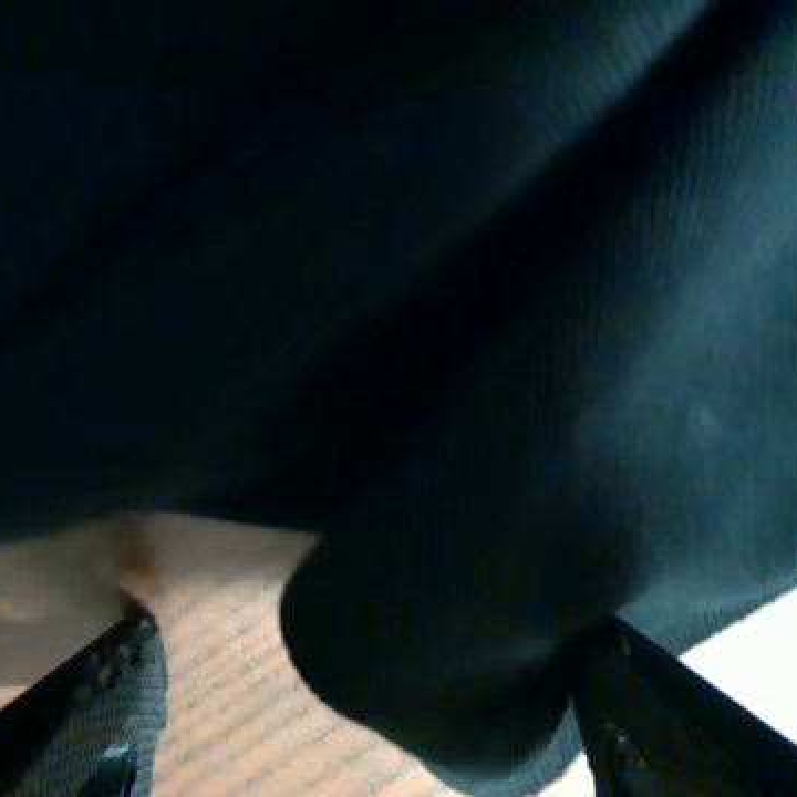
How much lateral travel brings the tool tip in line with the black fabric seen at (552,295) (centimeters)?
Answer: Something like 2.0 centimeters right.
